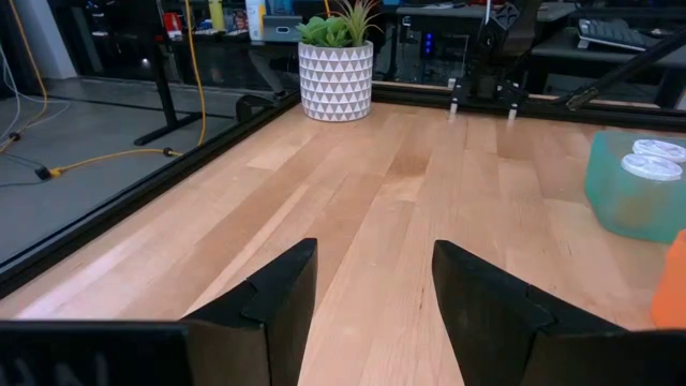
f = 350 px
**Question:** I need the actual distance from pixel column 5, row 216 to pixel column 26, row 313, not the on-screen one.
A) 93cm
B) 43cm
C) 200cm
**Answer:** C

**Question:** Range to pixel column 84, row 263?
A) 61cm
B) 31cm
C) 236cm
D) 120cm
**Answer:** B

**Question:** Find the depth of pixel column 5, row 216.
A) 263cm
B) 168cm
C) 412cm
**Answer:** B

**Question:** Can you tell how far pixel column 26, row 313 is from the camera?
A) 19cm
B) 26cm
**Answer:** B

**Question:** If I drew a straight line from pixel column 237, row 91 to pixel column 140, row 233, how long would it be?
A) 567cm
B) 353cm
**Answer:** B

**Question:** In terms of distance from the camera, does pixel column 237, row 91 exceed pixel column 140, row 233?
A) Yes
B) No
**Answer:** A

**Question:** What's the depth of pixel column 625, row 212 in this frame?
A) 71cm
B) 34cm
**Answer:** B

